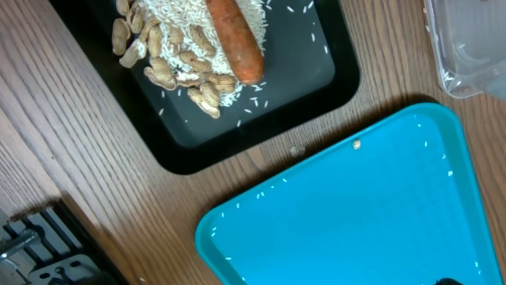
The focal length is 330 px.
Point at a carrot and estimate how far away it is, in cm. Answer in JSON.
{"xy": [237, 40], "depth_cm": 25.1}
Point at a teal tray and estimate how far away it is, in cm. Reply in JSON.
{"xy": [329, 248], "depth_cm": 39.1}
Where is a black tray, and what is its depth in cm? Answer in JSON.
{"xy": [311, 77], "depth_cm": 29.9}
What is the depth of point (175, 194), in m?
0.338
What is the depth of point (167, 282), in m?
0.389
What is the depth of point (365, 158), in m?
0.342
